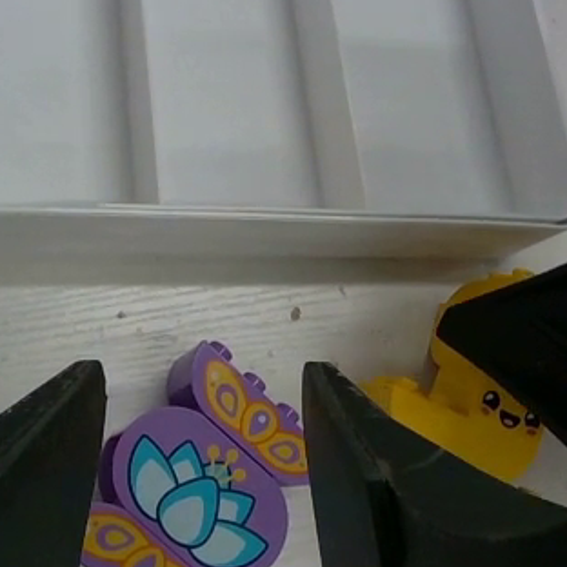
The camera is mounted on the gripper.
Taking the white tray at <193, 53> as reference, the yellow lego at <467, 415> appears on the right side in the photo.
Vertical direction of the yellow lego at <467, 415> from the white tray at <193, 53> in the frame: down
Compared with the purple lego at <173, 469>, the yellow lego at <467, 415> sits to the right in the photo.
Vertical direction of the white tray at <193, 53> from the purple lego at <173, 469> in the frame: up
